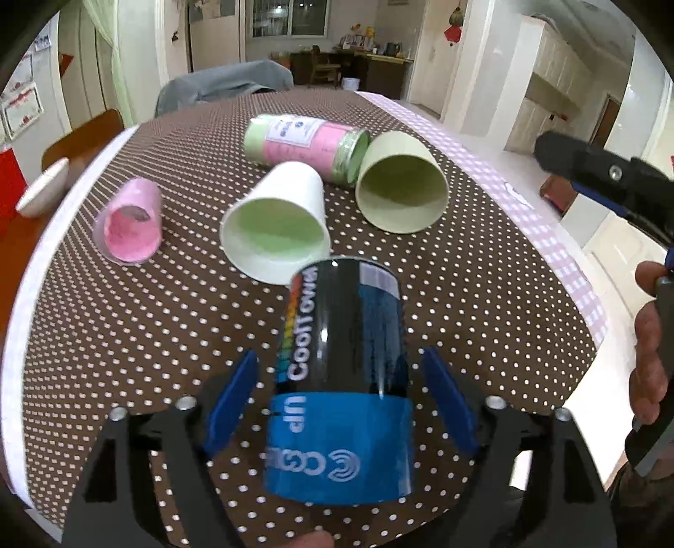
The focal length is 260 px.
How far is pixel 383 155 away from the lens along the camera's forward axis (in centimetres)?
18.4

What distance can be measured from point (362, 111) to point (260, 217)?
0.431 metres

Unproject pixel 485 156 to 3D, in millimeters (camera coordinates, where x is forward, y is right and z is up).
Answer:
(2260, 1596, 1383)

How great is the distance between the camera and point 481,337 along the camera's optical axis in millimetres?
173

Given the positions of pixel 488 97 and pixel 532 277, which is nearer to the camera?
pixel 532 277

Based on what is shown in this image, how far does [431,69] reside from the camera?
2.645m

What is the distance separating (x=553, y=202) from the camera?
6.311 feet

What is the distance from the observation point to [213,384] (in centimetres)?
8.2

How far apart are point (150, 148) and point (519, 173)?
3144 mm

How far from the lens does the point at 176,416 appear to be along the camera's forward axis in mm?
62

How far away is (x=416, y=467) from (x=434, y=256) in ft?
0.556

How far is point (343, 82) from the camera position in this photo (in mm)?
2920

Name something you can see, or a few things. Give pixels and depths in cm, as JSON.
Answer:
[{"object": "white paper cup", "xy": [278, 224], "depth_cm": 18.8}, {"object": "small pink cup", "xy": [131, 224], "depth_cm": 18.5}, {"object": "pale green cup", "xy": [400, 181], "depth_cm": 26.1}]

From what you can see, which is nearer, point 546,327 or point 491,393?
point 491,393

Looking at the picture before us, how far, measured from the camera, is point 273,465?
3.02 inches

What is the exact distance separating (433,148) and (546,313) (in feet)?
1.024

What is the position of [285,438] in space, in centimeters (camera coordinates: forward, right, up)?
(7.9, -1.9, -5.5)

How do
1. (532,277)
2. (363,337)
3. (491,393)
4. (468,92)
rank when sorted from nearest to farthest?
(363,337) → (491,393) → (532,277) → (468,92)
